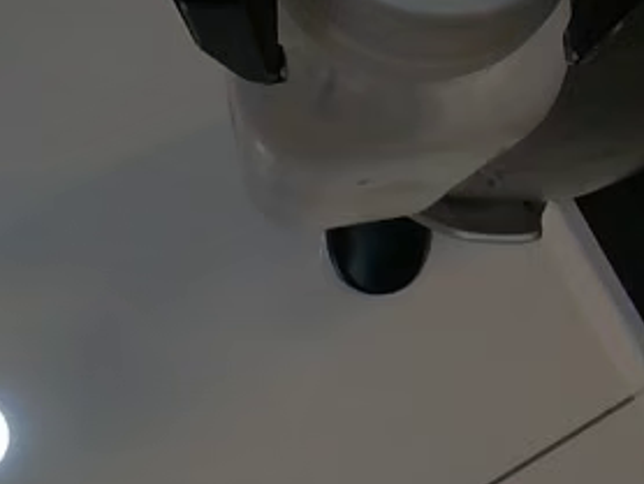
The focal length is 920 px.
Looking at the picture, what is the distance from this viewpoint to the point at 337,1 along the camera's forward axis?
0.096m

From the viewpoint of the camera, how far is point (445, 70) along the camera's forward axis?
104 mm

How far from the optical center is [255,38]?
93 millimetres

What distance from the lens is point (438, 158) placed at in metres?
0.150

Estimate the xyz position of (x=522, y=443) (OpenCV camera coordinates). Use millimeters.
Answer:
(129, 129, 594)

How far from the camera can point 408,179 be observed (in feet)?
0.534

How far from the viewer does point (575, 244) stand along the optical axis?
24.13 inches

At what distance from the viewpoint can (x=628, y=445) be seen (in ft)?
1.966

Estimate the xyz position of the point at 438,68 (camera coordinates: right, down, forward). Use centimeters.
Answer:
(1.3, -2.0, 10.4)

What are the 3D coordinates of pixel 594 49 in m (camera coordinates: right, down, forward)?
(0.030, -0.021, 0.098)

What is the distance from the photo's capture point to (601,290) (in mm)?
612

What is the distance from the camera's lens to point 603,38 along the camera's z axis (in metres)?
0.095
